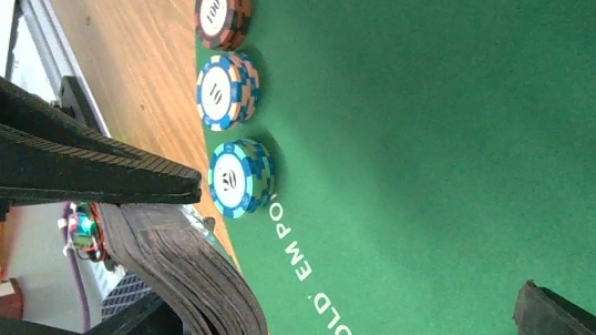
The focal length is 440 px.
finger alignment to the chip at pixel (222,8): left by 0.068 metres and up by 0.045 metres
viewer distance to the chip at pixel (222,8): 0.229 metres
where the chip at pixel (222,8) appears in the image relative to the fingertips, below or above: above
